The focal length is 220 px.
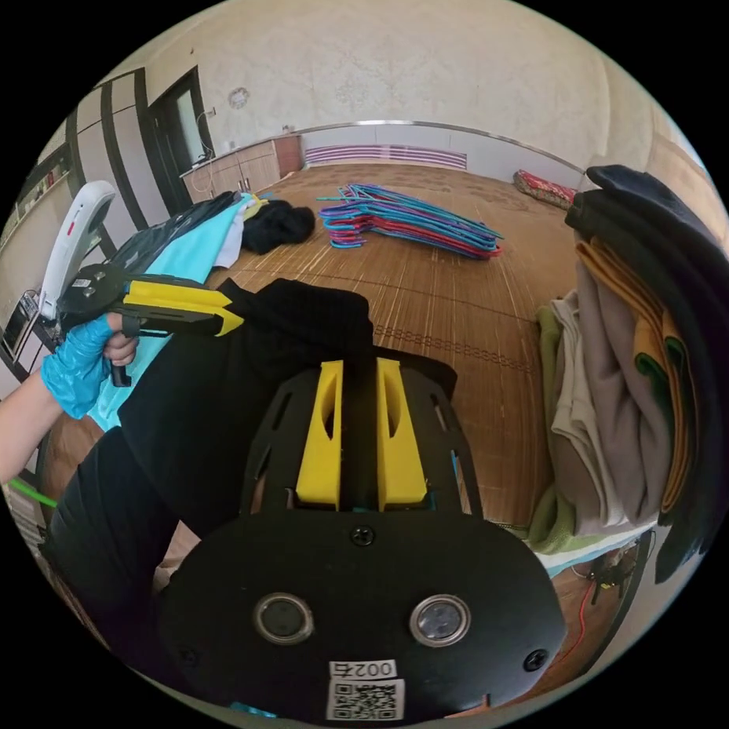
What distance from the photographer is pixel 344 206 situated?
0.396 meters

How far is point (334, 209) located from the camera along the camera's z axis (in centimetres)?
39.0

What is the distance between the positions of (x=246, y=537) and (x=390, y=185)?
1.181 metres

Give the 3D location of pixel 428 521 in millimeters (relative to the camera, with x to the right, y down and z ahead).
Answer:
(16, 40, 47)

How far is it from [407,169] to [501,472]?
1.765 m

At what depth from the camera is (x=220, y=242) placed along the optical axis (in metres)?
0.394

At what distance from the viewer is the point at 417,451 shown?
2.82 inches

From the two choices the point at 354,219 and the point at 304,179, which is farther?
the point at 304,179

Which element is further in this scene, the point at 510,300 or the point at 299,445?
the point at 510,300

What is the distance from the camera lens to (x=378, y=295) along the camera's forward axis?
33.3cm

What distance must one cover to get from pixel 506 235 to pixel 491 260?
0.736 feet

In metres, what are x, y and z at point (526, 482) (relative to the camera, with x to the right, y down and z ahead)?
(0.169, 0.123, 0.174)

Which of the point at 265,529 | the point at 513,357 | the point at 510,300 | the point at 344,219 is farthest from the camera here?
the point at 344,219

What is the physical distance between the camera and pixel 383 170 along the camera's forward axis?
1116 millimetres

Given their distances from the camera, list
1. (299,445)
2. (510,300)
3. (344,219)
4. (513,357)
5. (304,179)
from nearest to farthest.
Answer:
(299,445) → (513,357) → (510,300) → (344,219) → (304,179)

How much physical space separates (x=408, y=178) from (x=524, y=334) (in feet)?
3.814

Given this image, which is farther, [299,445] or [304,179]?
[304,179]

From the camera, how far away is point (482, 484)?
0.170 meters

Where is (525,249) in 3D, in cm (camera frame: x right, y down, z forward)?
(43.9, -31.4, 46.0)

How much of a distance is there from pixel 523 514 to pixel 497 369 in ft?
0.564

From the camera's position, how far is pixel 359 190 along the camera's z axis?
1.606 feet

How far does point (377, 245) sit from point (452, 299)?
21.7 centimetres

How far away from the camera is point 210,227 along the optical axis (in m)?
0.382
